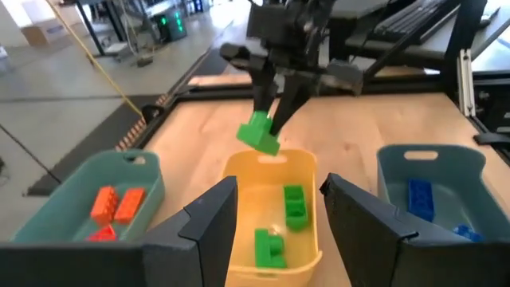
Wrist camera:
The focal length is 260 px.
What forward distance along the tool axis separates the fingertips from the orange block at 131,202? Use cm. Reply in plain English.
The gripper's remaining advance to be level with the orange block at 131,202 is 28.8 cm.
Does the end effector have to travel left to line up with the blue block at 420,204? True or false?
False
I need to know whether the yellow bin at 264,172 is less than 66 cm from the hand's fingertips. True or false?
True
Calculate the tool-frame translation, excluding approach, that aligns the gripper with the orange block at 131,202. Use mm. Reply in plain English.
To center the orange block at 131,202 on the tool axis, the gripper moves 229 mm left and 188 mm down.
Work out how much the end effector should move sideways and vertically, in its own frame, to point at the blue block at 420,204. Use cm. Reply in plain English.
To line the gripper up with the blue block at 420,204 in its own frame, it should move 22.7 cm right and 15.2 cm down.
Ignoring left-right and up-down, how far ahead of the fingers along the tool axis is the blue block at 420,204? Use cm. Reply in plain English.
Along the gripper's pointing direction, the blue block at 420,204 lies ahead of the fingertips by 22.6 cm.
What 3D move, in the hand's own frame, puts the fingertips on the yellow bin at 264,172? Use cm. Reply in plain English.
In the gripper's frame, the offset from the fingertips to the yellow bin at 264,172 is 0.2 cm right, 14.1 cm down and 31.0 cm forward.
